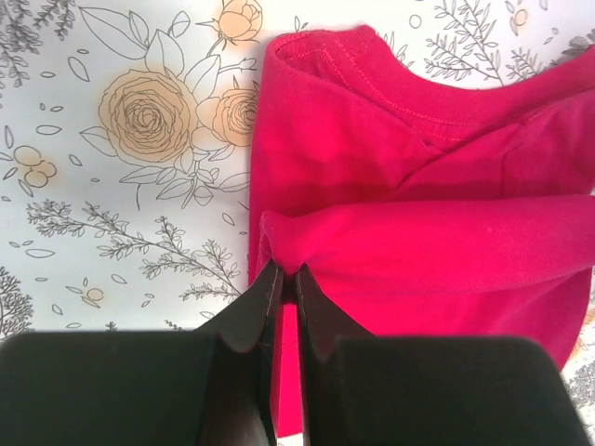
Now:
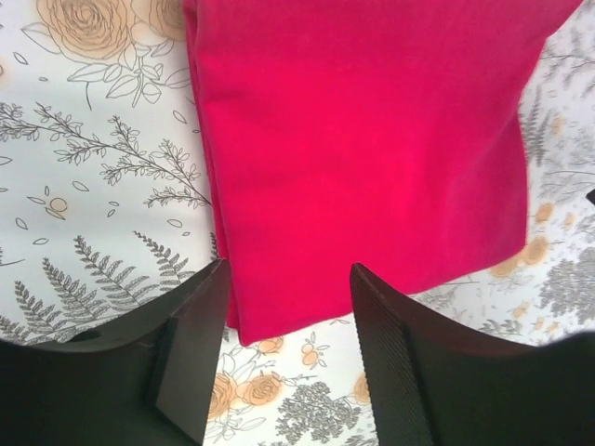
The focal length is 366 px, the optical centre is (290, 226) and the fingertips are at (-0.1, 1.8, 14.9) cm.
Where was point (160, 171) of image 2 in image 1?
[200, 268]
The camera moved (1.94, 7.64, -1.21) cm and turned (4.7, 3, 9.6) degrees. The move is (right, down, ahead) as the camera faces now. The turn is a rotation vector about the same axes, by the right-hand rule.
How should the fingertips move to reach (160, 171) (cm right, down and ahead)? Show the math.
In image 1: (200, 268)
Lens distortion: small
With the camera's turn undone = (200, 268) rotated by (-4.7, -3, -9.6) degrees = (189, 316)
Parallax in y = 316 - 171 = 145 px
Pixels from centre = 316 - 226 = 90 px
Depth = (focal length × move down - pixels from centre × move ahead) / parallax = (366 × 7.64 - 90 × (-1.21)) / 145 = (2796.24 - (-108.9)) / 145 = 2905.14 / 145 = 20.0 cm
Right of the camera = (x - centre x) × depth / focal length = (160 - 290) × 20.0 / 366 = -7.1 cm
Down from the camera = (y - centre y) × depth / focal length = (171 - 226) × 20.0 / 366 = -3.0 cm
From the fingertips = (right, down, depth) - fingertips = (-7.1, -3.0, 20.0) - (-0.1, 1.8, 14.9) = (-7.0, -4.8, 5.1) cm
Between the fingers? no
